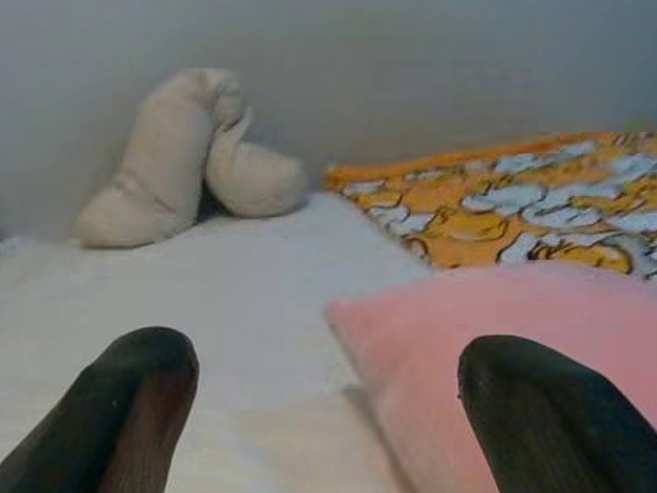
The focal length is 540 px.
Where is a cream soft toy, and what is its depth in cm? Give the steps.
Position in the image: (176, 155)
Endpoints: (163, 82), (194, 223)
Size in the image = √((194 − 163)² + (223 − 82)²) = 144 px
Actual size ≈ 27.7 cm
Distance from the camera = focal length × actual size ÷ size in the image = 540 × 27.7 ÷ 144 = 103.9 cm
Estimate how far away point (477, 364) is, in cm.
9.9
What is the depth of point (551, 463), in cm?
7.3
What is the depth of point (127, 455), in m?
0.068
